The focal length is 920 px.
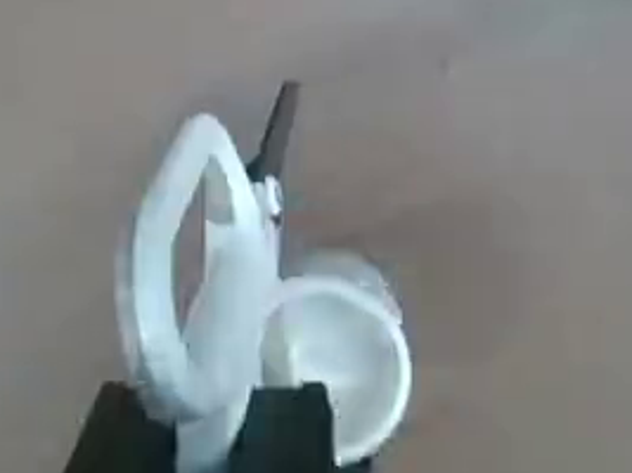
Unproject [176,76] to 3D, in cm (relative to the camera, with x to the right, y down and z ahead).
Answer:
(-8.1, -9.3, 52.3)

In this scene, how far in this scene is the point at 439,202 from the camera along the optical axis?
52.6 cm

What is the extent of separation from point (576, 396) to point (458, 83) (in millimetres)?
193

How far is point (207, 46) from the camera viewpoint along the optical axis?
51.8 centimetres

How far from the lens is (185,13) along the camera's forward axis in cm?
51.5

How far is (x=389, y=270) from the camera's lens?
53.8 centimetres

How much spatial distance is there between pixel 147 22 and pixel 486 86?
196 mm

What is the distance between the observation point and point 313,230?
53.7 centimetres

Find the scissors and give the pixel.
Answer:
(200, 258)

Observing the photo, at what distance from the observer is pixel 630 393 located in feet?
1.775

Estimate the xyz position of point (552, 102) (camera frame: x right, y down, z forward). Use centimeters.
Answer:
(13.1, -7.5, 50.9)

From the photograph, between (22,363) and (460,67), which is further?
(22,363)

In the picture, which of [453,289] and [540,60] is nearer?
[540,60]

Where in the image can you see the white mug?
(334, 365)

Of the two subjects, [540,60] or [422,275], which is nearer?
[540,60]

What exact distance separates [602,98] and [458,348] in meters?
0.164

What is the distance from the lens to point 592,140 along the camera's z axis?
1.678 ft

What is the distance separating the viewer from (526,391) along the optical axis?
1.792ft

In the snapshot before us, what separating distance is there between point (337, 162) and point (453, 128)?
68mm
